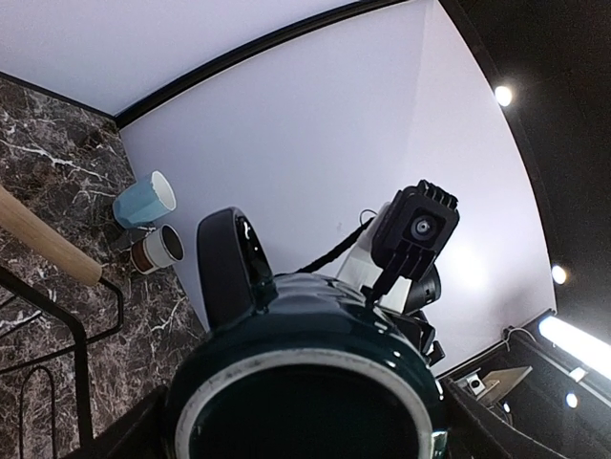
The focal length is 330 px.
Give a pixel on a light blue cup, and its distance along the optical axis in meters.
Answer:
(143,201), 0.544 meters

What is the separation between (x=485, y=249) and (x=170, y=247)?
76.1cm

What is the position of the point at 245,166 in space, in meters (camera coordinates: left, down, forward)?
(0.126, -0.154, 0.778)

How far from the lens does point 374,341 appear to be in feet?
0.225

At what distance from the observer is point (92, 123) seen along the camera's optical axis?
58.9cm

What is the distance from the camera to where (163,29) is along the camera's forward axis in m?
0.519

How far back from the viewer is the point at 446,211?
16.7 centimetres

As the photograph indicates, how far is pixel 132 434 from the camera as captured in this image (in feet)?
0.208

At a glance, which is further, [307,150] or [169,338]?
[307,150]

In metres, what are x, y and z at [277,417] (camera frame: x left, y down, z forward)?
(0.005, 0.043, 0.068)

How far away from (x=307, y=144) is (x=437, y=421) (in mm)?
744

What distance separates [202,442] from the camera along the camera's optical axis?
6.7 centimetres

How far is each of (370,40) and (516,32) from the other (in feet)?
6.758

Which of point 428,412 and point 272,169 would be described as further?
point 272,169

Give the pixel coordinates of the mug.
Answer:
(315, 320)

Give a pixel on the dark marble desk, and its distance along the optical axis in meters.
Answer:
[57, 172], 0.434 meters

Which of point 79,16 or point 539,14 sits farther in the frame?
point 539,14

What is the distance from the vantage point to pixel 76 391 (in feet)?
0.998

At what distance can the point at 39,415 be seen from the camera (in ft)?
0.769

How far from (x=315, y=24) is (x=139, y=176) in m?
0.602

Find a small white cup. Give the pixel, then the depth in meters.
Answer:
(158, 249), 0.558 meters
